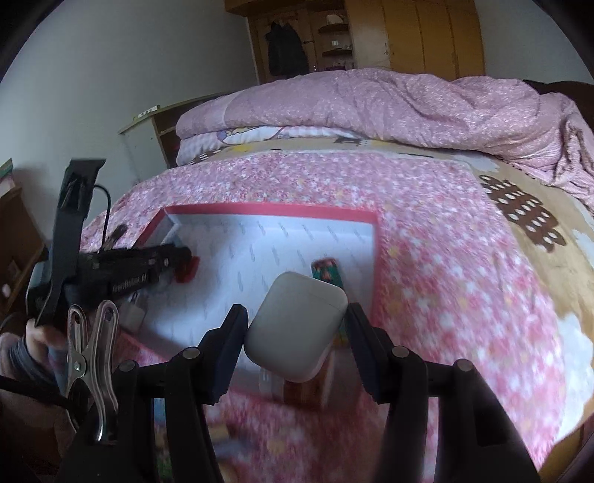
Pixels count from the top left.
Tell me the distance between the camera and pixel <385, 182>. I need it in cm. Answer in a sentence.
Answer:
By my estimate, pixel <385, 182> is 34.6cm from the camera.
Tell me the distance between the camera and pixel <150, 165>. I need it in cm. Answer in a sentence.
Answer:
By my estimate, pixel <150, 165> is 125.9cm from the camera.
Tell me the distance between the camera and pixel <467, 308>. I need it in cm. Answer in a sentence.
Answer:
By my estimate, pixel <467, 308> is 14.6cm from the camera.
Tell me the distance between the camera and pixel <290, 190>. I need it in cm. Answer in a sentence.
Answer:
By my estimate, pixel <290, 190> is 35.0cm from the camera.
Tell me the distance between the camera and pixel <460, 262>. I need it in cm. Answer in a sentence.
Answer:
By my estimate, pixel <460, 262> is 17.7cm from the camera.
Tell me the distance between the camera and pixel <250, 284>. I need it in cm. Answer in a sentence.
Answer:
By my estimate, pixel <250, 284> is 21.3cm from the camera.
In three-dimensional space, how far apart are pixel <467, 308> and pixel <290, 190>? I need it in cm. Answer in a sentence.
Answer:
The estimated distance from pixel <290, 190> to pixel <467, 308> is 29.1cm.
